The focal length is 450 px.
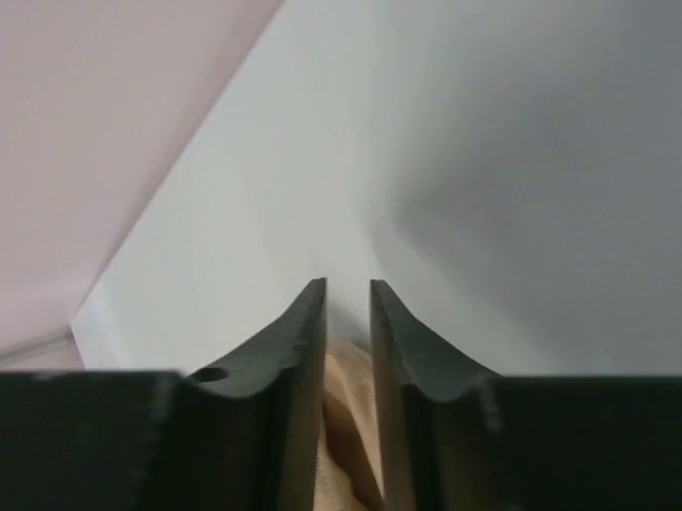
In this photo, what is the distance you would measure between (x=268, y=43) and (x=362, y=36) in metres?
0.062

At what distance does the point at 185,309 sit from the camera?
0.336 m

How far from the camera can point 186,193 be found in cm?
30.0

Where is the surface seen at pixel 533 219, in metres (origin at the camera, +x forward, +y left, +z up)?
(0.139, -0.060, 0.011)

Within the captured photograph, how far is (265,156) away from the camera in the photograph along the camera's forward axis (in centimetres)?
23.2

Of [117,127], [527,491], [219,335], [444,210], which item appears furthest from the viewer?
[219,335]

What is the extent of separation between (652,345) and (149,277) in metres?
0.353

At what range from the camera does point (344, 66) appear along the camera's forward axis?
0.601ft

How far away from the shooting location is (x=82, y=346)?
0.586m

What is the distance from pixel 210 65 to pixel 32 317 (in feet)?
1.369

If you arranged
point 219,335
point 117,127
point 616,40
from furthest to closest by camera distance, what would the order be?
point 219,335, point 117,127, point 616,40

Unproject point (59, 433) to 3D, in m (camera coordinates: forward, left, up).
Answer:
(0.034, 0.022, -0.014)

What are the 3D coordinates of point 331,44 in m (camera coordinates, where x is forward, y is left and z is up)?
(0.187, 0.004, 0.087)

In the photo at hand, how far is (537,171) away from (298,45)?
0.125 m

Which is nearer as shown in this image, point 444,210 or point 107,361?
point 444,210

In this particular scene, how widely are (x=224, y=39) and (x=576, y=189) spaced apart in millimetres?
163

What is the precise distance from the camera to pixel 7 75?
0.181 metres

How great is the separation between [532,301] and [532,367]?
0.023m

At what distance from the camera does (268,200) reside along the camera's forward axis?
238mm

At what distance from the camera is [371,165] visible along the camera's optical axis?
0.597 feet

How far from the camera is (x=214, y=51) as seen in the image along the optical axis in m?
0.208

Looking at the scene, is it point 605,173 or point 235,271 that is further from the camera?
point 235,271
